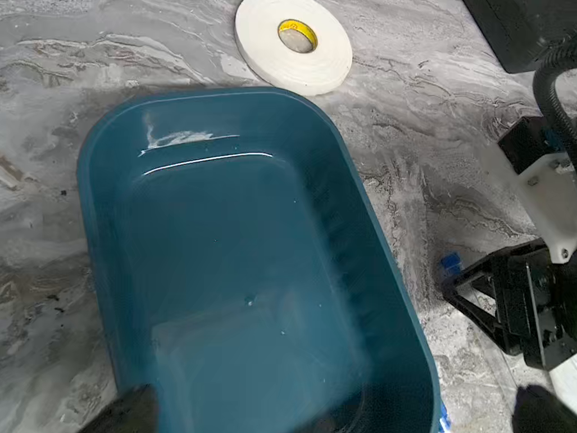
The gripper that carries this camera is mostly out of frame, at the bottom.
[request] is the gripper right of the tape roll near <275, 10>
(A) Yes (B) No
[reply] (A) Yes
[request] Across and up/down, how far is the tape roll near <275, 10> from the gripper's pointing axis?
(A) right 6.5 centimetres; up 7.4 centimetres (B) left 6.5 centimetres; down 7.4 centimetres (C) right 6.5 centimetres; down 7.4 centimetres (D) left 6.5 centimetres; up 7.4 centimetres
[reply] (D) left 6.5 centimetres; up 7.4 centimetres
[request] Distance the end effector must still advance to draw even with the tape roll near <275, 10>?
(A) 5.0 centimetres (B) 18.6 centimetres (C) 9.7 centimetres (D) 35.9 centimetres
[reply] (D) 35.9 centimetres
